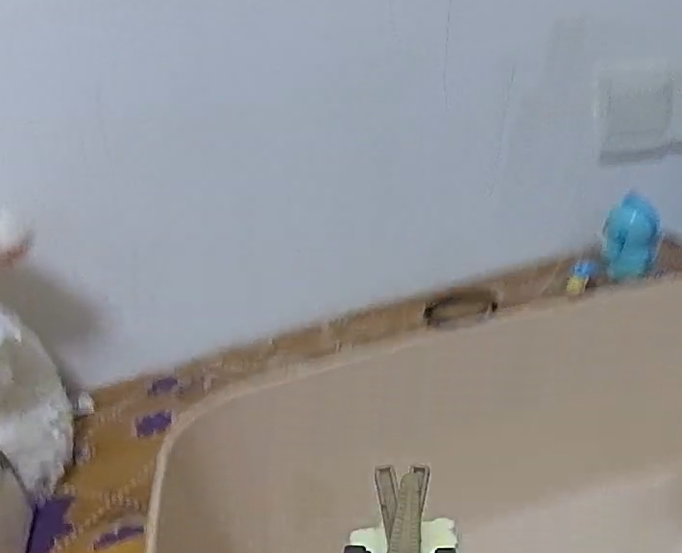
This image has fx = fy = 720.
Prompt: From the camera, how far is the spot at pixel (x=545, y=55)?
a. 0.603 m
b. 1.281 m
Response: a

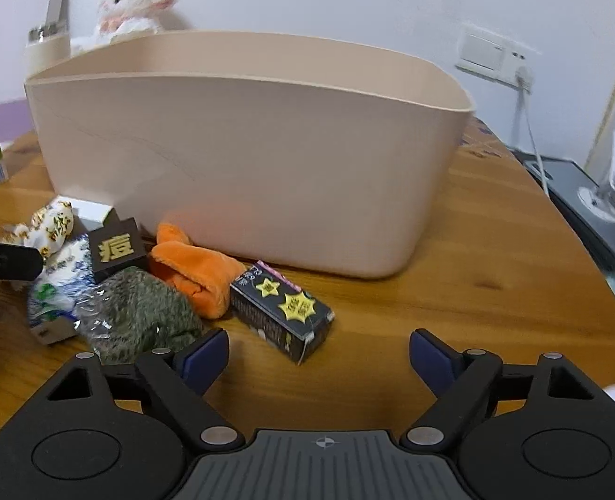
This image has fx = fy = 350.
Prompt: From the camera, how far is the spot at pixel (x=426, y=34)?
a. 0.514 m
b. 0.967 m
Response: a

